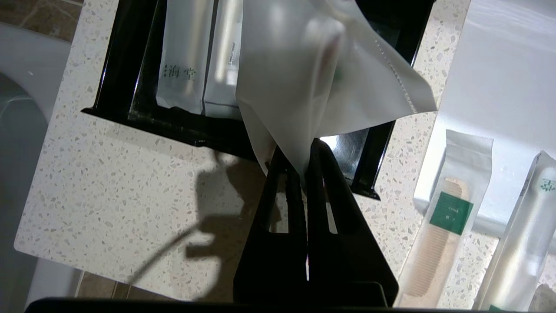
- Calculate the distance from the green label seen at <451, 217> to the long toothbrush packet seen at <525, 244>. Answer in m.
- 0.059 meters
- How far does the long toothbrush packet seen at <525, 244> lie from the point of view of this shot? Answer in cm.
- 22.3 centimeters
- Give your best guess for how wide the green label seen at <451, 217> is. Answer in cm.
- 2.8 centimeters
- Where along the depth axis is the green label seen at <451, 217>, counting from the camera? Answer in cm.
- 23.1 centimeters
